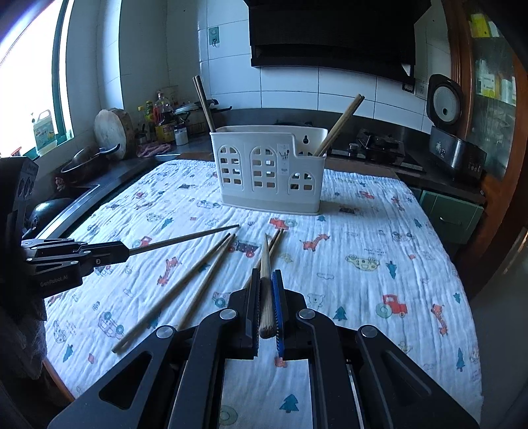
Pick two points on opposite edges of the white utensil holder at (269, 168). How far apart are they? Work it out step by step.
Real size ≈ 15.6 cm
Opposite edges: (265, 211), (269, 125)
Size in the image = √((269 − 265)² + (211 − 125)²) = 86 px
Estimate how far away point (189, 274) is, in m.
0.248
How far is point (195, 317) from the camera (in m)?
0.200
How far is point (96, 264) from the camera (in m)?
0.136
